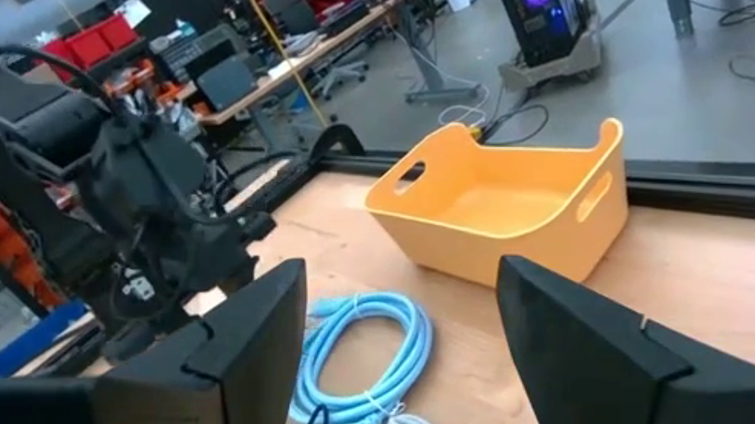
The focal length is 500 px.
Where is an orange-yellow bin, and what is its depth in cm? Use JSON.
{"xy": [529, 202], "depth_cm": 46.3}
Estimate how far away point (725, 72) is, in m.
1.998
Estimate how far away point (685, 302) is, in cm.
31.0
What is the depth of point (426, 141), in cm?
50.8
